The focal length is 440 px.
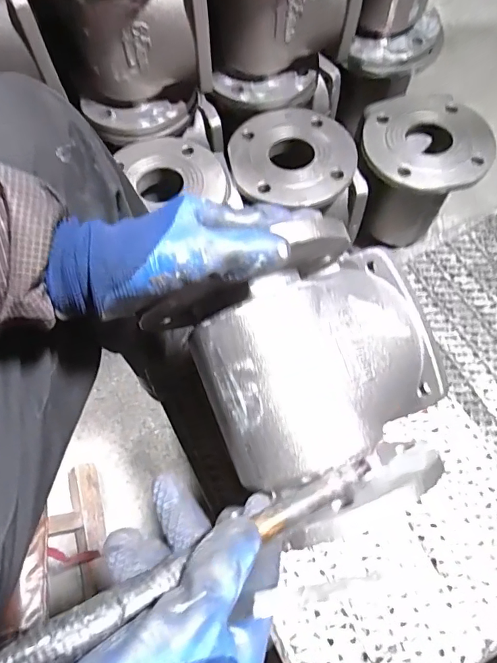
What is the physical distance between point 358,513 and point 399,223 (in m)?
0.462

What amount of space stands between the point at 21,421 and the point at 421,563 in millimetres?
380

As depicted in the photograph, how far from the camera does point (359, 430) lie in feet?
1.025

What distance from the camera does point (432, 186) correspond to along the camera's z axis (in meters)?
0.617

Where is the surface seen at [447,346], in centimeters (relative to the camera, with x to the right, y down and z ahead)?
(22.5, 1.9, 51.6)

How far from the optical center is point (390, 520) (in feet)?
1.421

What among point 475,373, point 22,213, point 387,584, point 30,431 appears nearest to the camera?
point 22,213

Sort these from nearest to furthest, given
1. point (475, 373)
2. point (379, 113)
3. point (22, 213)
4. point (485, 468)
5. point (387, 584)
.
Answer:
point (22, 213) → point (387, 584) → point (485, 468) → point (475, 373) → point (379, 113)

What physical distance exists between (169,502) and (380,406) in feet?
0.560

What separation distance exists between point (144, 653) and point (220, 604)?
0.036 meters

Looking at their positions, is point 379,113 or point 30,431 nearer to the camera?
point 30,431

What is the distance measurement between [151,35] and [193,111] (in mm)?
137

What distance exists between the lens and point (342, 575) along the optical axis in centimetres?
41.0

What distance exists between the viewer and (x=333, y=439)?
0.306 m

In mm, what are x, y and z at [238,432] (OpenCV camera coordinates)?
(-8, 74, 322)

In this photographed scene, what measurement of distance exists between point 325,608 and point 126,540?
0.275 meters

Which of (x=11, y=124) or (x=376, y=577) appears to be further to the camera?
(x=376, y=577)

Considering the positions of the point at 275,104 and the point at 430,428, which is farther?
the point at 275,104

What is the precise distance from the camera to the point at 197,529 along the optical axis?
24.3 centimetres

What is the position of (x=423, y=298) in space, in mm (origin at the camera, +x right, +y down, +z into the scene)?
(206, -37, 540)

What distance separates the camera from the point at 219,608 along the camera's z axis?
0.615ft

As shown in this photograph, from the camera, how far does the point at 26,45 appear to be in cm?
55.5

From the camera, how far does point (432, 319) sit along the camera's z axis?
0.531 metres
